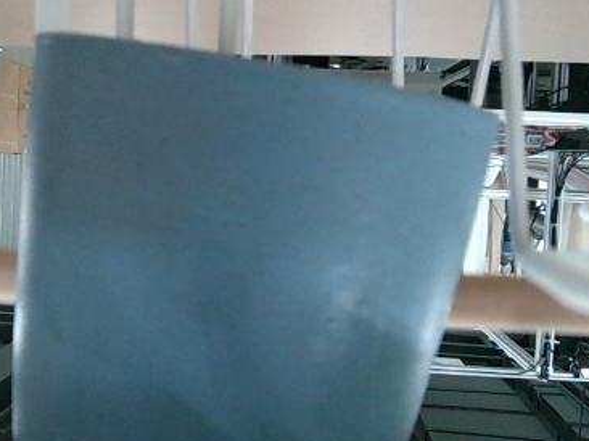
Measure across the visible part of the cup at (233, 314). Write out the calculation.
True size ≈ 6.5 cm
Edges: (18, 296), (443, 333)
Size in the image = √((443 - 18)² + (333 - 296)²) = 427 px
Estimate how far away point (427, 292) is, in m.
0.092
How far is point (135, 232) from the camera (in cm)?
8.1
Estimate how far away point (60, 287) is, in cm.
8.6
